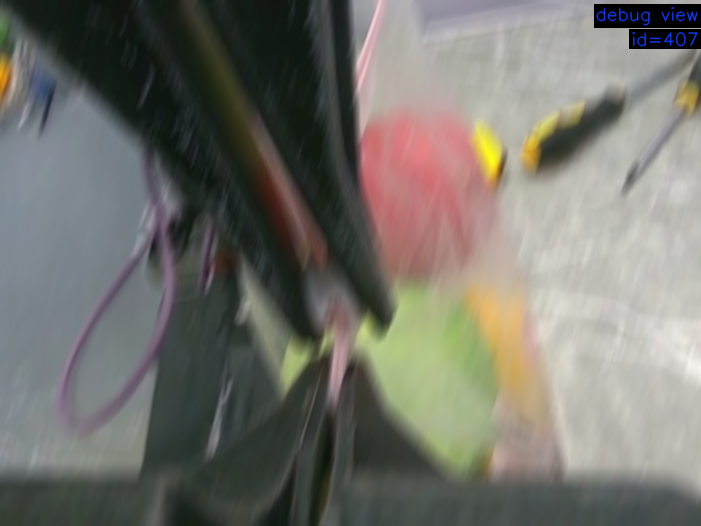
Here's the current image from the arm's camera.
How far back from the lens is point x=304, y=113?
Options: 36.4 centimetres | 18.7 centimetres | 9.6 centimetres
9.6 centimetres
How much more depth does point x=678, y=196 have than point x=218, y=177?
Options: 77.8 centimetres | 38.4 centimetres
38.4 centimetres
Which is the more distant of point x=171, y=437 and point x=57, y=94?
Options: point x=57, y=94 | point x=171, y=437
point x=57, y=94
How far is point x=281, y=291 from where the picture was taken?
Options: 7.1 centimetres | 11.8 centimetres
11.8 centimetres
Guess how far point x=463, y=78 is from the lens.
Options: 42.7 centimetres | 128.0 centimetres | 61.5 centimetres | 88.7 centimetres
61.5 centimetres
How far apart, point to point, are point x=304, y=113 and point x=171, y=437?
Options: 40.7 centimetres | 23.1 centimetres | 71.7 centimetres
40.7 centimetres
